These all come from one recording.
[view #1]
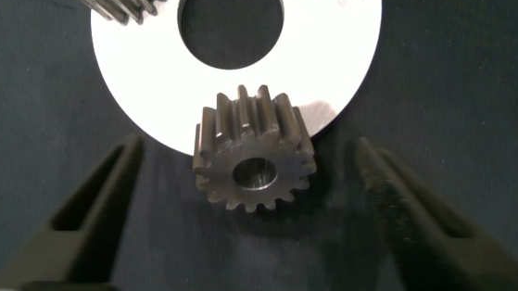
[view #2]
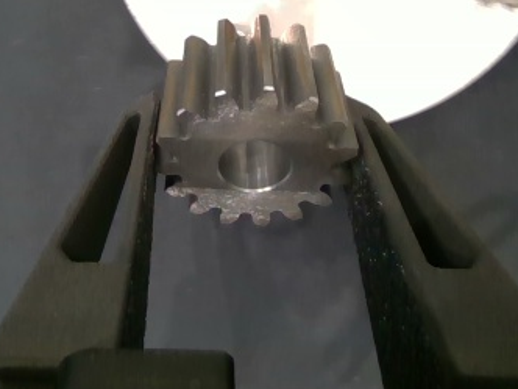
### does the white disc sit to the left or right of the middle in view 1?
left

